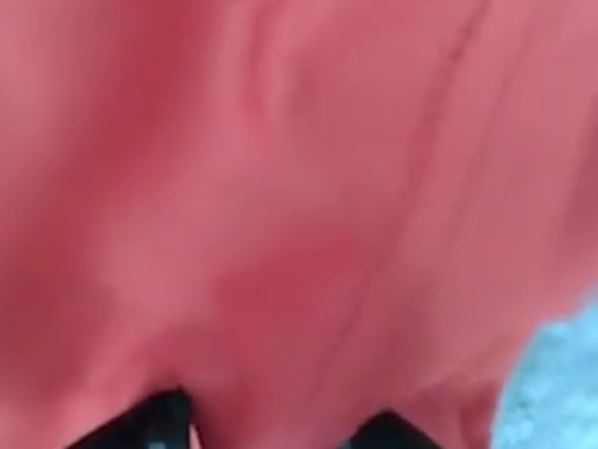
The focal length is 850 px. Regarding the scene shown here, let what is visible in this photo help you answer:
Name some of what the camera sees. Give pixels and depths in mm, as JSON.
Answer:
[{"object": "red shirt", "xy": [202, 106], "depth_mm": 103}]

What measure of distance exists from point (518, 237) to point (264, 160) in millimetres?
38

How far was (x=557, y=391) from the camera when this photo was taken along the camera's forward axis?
14.8cm

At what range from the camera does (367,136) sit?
11.0 cm

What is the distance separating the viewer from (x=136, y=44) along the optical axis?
98 millimetres

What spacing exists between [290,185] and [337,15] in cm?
2.2

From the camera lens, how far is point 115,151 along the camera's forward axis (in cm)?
10.4

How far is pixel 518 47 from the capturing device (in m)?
0.107

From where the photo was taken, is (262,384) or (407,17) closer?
(407,17)

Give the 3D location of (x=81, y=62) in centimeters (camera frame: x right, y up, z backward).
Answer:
(-2.5, 1.9, -9.7)

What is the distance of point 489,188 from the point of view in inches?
4.59

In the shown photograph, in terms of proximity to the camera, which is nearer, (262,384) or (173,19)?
(173,19)

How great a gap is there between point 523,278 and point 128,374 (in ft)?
0.194

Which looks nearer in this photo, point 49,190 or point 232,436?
point 49,190

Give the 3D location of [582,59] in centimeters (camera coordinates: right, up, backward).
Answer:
(3.4, 2.0, -10.9)

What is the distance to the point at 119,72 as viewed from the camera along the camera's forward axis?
0.099 meters

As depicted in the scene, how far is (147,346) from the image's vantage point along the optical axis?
12.2cm

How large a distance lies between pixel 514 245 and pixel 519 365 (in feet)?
0.089
